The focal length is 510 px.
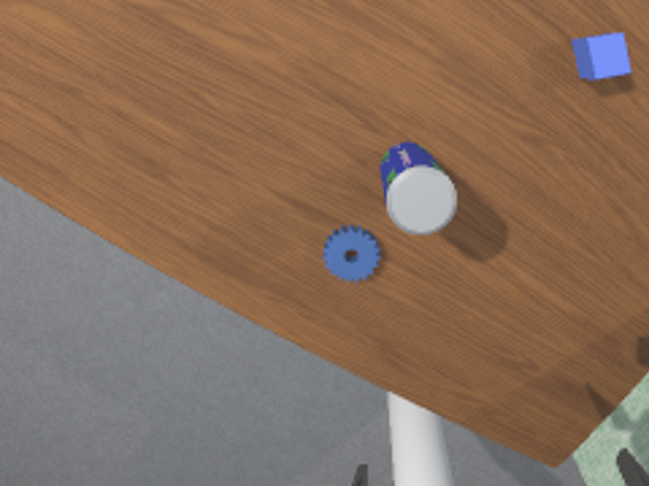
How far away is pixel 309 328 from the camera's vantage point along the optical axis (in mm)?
558

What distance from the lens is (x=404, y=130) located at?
0.479 m

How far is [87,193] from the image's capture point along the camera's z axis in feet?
1.710

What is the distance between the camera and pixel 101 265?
1.243m

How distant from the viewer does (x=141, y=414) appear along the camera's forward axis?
140.3cm

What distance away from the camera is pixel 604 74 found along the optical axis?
15.89 inches

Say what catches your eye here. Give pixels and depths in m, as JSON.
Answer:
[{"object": "gear", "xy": [352, 263], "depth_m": 0.510}, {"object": "can", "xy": [417, 190], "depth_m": 0.362}, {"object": "block", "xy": [601, 55], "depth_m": 0.398}]
